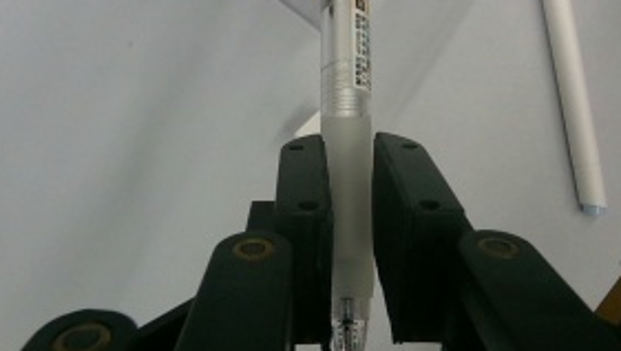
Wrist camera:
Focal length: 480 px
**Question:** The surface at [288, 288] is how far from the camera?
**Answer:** Around 0.069 meters.

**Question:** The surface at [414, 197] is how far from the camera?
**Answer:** Around 0.086 meters.

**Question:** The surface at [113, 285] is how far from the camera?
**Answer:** Around 0.246 meters.

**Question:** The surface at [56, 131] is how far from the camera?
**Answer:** Around 0.237 meters.

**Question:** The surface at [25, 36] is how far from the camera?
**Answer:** Around 0.231 meters.

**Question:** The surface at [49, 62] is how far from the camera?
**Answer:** Around 0.233 meters.

